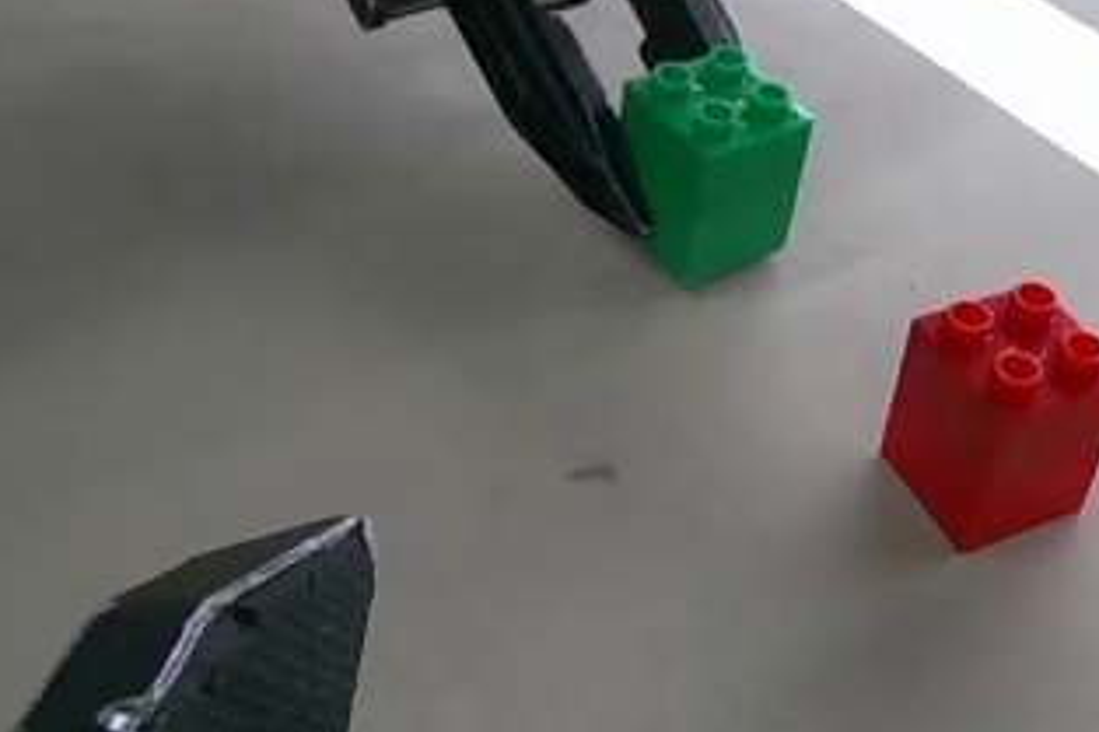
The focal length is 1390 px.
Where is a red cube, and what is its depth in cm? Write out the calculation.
Position in the image: (1009, 394)
Opposite edges: (910, 484), (1095, 333)
Span in pixels = sqrt((1095 - 910)^2 + (484 - 333)^2) = 239 px
Actual span: about 4.6 cm
Distance = focal length * actual span / span in pixels = 1390 * 4.6 / 239 = 26.8 cm
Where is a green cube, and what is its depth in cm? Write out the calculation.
Position in the image: (715, 131)
Opposite edges: (704, 57), (747, 263)
Span in pixels = sqrt((747 - 704)^2 + (263 - 57)^2) = 210 px
Actual span: about 4.7 cm
Distance = focal length * actual span / span in pixels = 1390 * 4.7 / 210 = 31.1 cm
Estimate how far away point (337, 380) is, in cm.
28.2
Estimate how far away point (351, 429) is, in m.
0.273
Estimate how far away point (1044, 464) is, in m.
0.257
